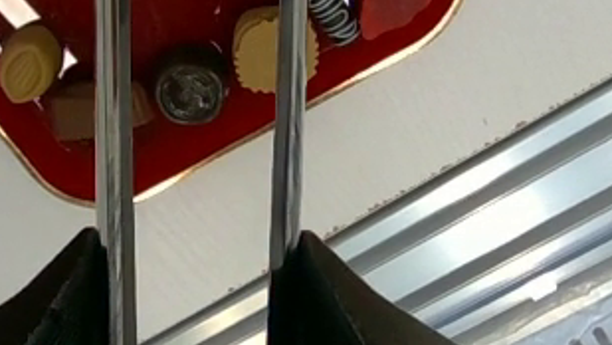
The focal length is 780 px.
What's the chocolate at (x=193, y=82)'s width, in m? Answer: 0.024 m.
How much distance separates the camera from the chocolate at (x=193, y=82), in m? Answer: 0.265 m.
